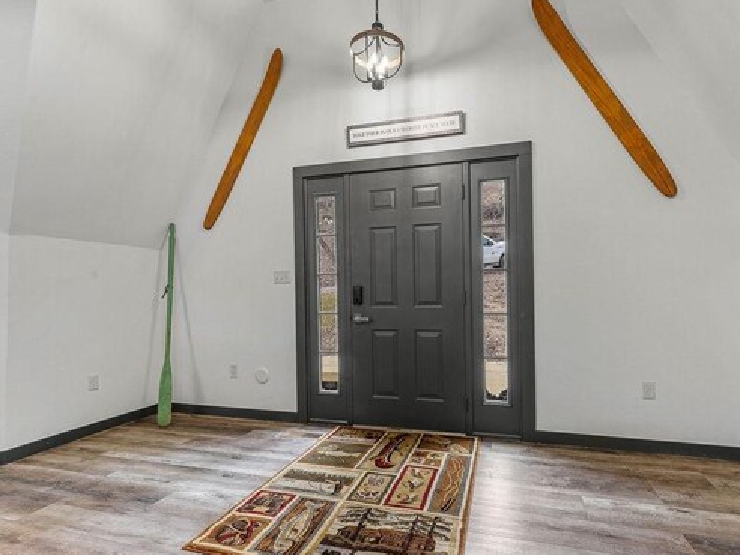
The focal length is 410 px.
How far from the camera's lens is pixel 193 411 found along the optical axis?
387 centimetres

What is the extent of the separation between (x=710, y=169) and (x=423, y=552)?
282 cm

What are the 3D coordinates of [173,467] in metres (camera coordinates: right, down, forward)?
(-1.24, 1.22, 2.69)

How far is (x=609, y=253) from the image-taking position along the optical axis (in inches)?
106

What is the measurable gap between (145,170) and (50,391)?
5.92 ft

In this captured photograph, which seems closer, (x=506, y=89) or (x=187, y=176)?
(x=506, y=89)

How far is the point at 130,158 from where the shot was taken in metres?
3.38

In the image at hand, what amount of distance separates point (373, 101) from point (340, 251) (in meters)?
1.23

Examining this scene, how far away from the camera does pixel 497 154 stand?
9.69 feet

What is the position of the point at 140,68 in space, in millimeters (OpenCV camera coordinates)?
(-1593, -1465, 3107)

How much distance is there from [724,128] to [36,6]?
3.97m

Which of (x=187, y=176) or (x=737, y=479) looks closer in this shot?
(x=737, y=479)

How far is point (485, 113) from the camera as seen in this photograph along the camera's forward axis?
3019mm

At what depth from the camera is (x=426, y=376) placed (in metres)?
3.14

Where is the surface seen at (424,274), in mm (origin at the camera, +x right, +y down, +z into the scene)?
(441, -19, 3162)

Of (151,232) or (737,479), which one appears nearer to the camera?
(737,479)

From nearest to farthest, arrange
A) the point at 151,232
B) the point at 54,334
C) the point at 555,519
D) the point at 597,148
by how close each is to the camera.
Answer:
the point at 555,519 → the point at 597,148 → the point at 54,334 → the point at 151,232

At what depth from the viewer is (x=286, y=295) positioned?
356 centimetres

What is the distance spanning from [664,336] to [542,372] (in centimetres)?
82

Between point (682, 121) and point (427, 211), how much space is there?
1.77m

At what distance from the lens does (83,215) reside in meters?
3.32

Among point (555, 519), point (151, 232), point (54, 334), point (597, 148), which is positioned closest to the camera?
point (555, 519)

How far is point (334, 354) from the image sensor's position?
3.47 meters
